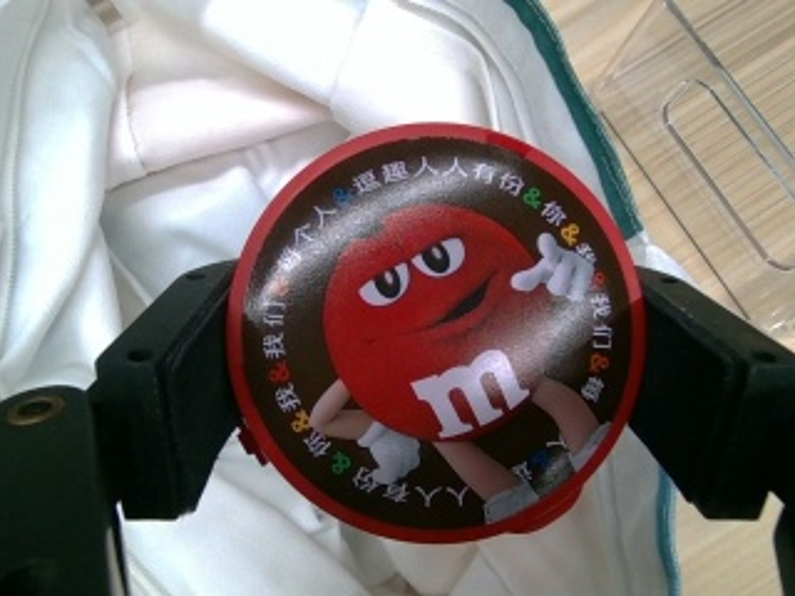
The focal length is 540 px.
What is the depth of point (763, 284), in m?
0.257
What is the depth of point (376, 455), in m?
0.085
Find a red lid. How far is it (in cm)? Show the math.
Pixel: (438, 341)
Edge pixels: (437, 125), (437, 540)
Apparent size = 540 - 125 = 415 px
True size: about 6.6 cm
Distance = focal length * true size / apparent size = 540 * 6.6 / 415 = 8.6 cm
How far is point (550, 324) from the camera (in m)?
0.086
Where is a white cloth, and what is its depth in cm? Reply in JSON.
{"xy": [125, 142], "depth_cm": 22.9}
